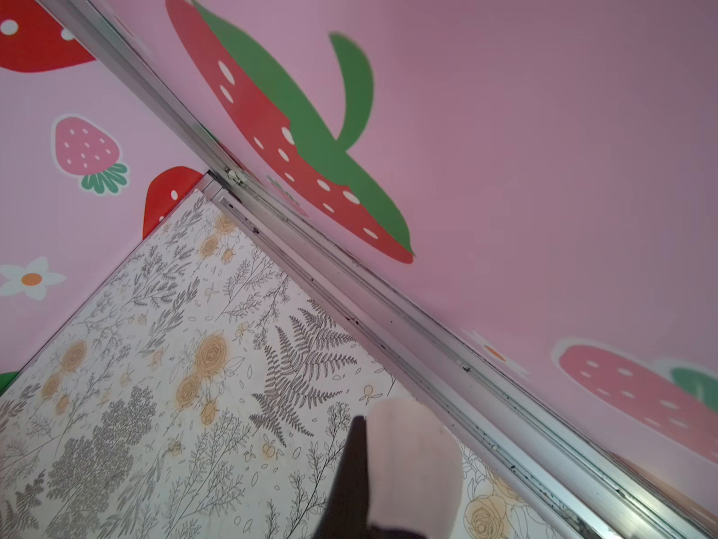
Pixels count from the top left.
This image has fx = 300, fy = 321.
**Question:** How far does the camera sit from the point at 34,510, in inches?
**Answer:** Somewhere near 14 inches.

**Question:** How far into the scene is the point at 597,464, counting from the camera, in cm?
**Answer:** It's 25 centimeters away.

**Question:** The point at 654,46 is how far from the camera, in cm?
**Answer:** 3 centimeters from the camera.

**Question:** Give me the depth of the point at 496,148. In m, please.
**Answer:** Depth: 0.06 meters.

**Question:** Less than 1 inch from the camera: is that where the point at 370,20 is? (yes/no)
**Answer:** no

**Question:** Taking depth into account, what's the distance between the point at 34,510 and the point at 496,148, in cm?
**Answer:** About 55 centimeters, straight-line.

